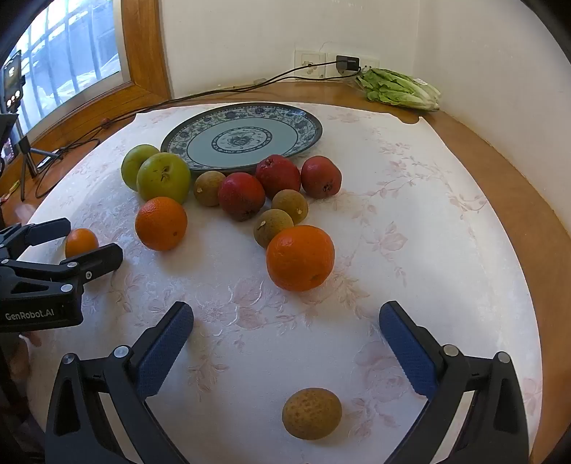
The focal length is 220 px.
Seen from the camera, the point at column 193, row 148 lies at a depth of 0.22 m.
Of the point at column 224, row 234 and the point at column 201, row 84, the camera is farther from the point at column 201, row 84.
Between the point at column 449, row 143 and the point at column 407, row 156, the one lying at greater depth is the point at column 449, row 143.
